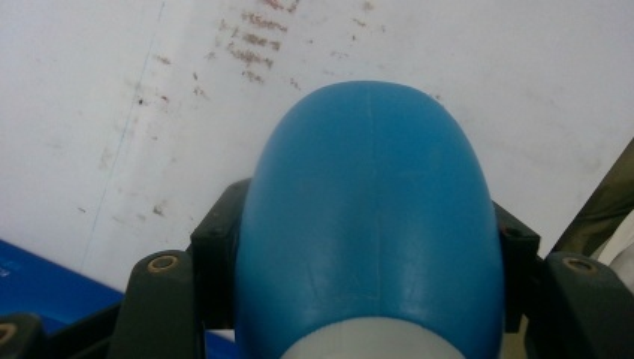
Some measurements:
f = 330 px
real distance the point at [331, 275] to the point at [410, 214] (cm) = 2.1
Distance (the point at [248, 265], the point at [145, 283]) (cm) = 2.1
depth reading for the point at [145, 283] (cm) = 6.6
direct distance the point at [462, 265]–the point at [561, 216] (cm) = 19.8
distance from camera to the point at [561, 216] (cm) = 21.4
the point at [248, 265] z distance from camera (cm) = 7.2
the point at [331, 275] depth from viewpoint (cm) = 6.4
